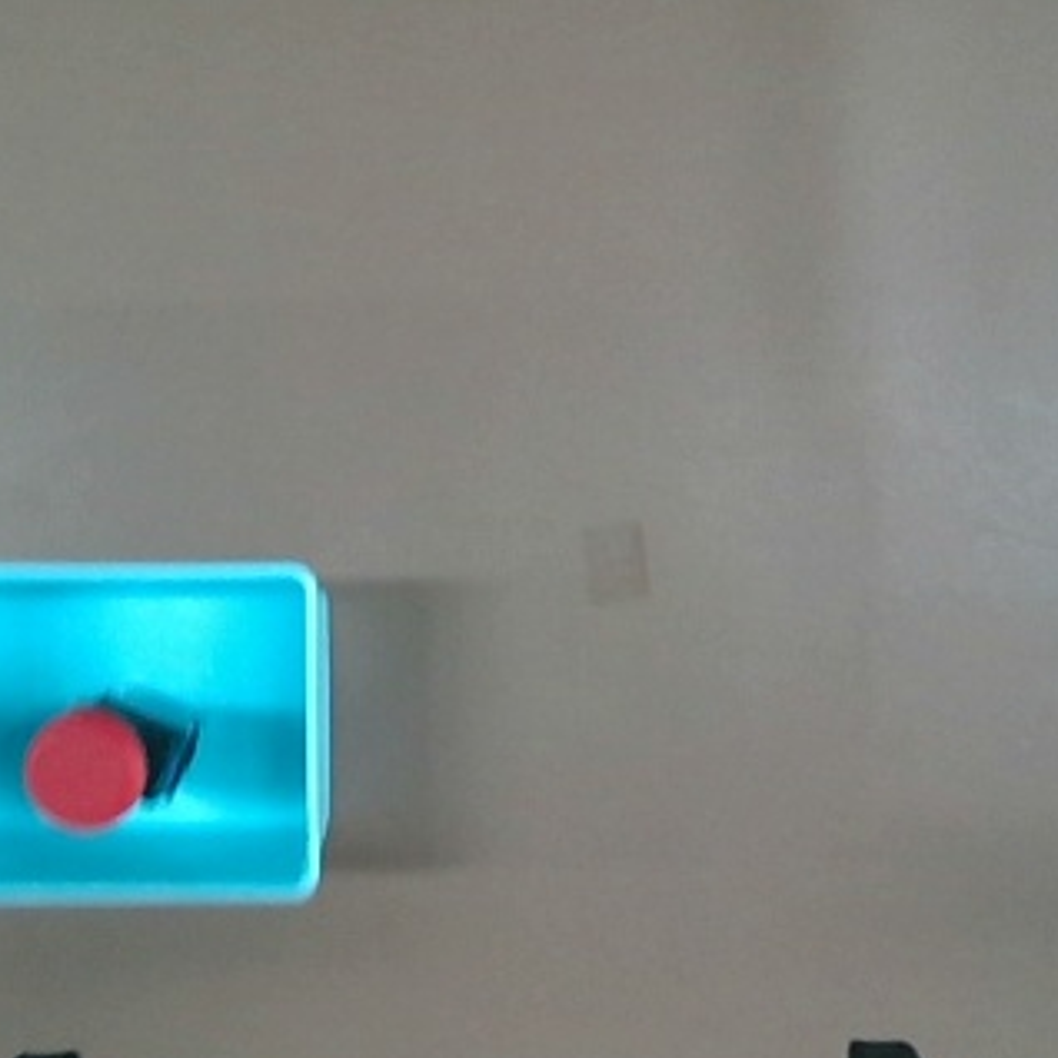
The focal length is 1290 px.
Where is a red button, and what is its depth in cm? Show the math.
Pixel: (84, 773)
Endpoints: (30, 798), (140, 743)
Size in pixels = √((140 - 30)² + (798 - 743)²) = 123 px
Actual size ≈ 3.9 cm
Distance from the camera = focal length × actual size / size in pixels = 1290 × 3.9 / 123 = 40.9 cm
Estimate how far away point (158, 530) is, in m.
0.485
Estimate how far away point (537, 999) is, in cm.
49.4
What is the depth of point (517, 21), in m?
0.483
